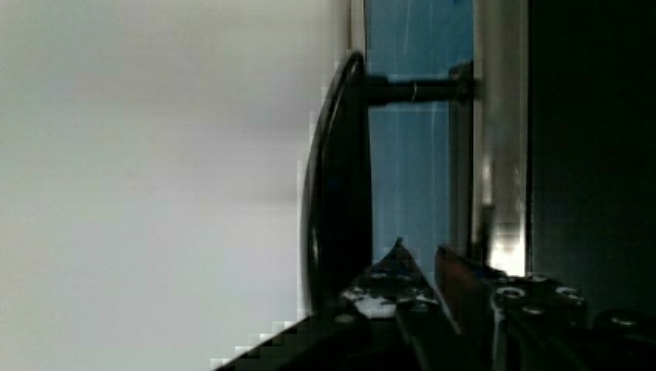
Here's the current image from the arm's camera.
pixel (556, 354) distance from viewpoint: 92 millimeters
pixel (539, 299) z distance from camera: 118 millimeters
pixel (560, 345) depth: 90 millimeters
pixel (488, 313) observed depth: 126 millimeters
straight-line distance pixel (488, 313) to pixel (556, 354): 34 millimeters
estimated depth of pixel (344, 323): 104 millimeters
